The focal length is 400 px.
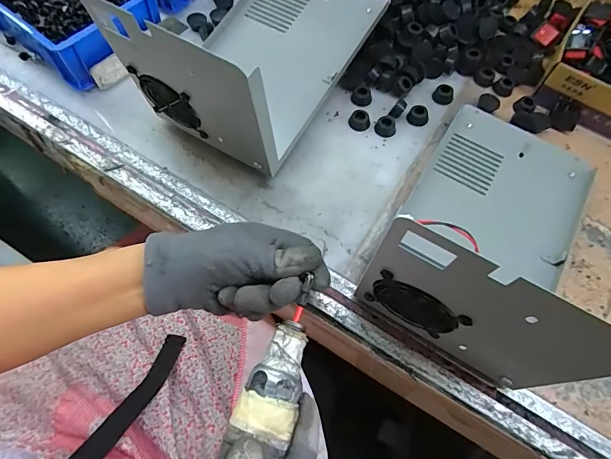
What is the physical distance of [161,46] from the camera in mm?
307

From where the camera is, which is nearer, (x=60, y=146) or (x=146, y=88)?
(x=146, y=88)

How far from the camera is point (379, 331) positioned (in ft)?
1.183

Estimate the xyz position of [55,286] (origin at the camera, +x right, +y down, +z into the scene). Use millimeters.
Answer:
(-182, 41, 293)

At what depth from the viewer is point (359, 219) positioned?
409 mm

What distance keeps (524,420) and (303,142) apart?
13.18 inches

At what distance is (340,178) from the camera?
1.419 ft

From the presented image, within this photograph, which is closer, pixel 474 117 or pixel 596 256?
pixel 596 256

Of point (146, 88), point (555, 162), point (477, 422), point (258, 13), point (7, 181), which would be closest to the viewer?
point (477, 422)

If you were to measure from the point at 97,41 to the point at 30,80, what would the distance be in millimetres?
109

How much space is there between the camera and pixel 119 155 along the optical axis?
43.4 cm

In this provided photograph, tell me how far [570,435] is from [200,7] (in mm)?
622

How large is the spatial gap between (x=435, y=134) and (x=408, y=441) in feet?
2.245

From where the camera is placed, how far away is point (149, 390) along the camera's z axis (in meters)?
0.419

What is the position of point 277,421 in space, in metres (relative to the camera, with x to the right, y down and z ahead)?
(-0.018, 0.123, 0.258)

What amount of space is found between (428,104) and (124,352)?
1.501 ft

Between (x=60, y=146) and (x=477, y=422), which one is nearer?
(x=477, y=422)

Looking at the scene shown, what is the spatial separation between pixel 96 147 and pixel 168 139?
7.7cm

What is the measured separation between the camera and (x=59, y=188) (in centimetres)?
130.7

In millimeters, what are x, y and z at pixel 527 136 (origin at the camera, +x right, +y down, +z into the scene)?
(248, -104, 450)

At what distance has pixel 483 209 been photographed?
15.96 inches

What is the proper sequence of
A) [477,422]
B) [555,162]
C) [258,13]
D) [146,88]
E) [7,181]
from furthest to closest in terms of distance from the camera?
[7,181]
[258,13]
[555,162]
[146,88]
[477,422]

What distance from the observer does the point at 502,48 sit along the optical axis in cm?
49.7
